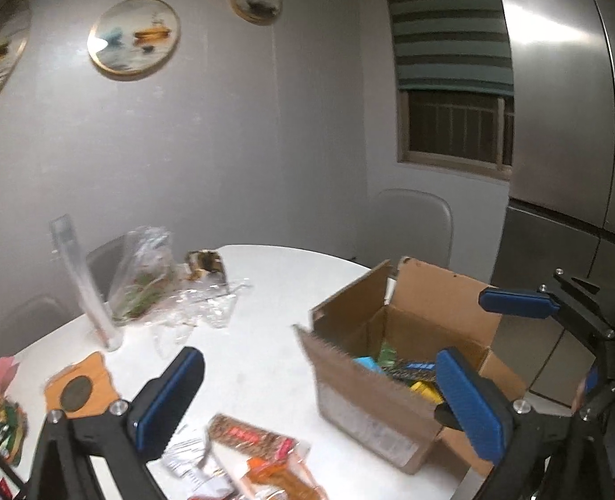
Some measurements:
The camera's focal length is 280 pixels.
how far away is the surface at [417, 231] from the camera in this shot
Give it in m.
1.041 meters
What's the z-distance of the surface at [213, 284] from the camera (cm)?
56.6 centimeters
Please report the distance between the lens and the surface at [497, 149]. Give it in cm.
134.4 centimeters
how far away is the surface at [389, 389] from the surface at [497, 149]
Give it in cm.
180.3 centimeters
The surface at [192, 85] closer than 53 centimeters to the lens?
Nope
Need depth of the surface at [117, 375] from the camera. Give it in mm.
372 millimeters
